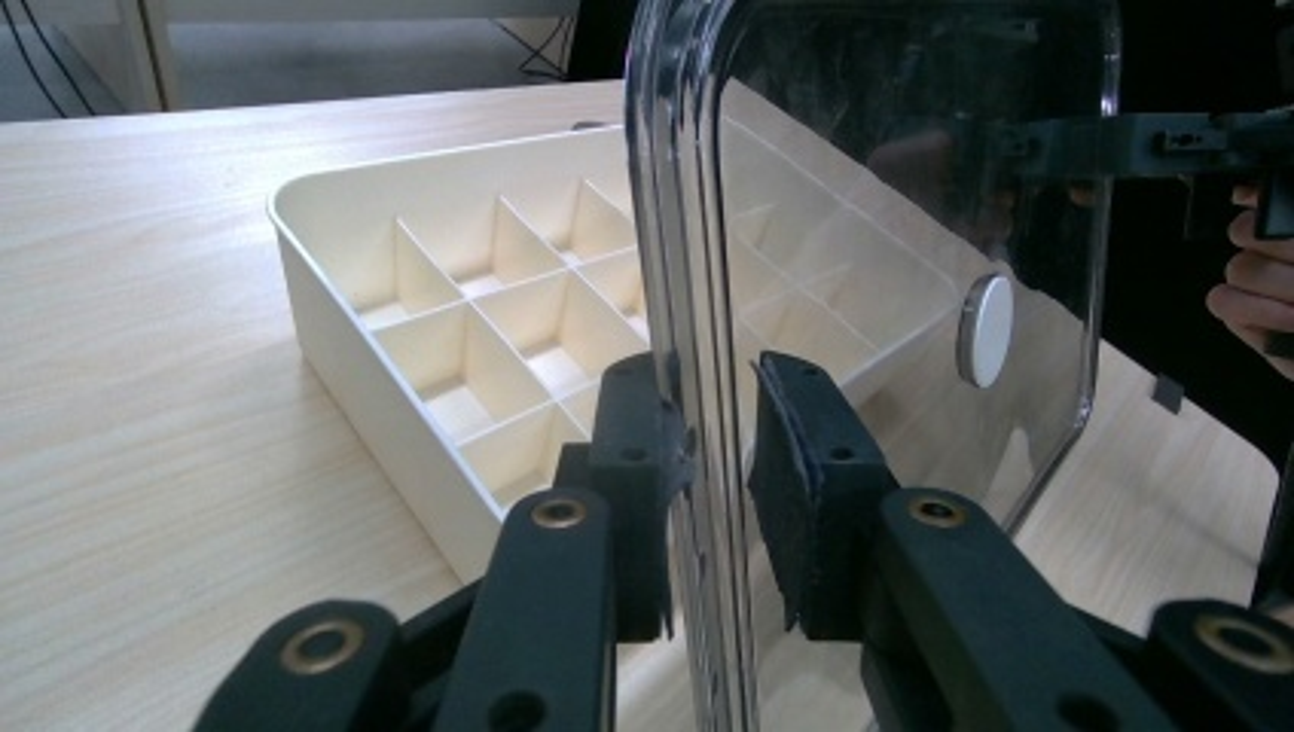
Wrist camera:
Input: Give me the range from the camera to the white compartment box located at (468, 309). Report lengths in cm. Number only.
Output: 28.5
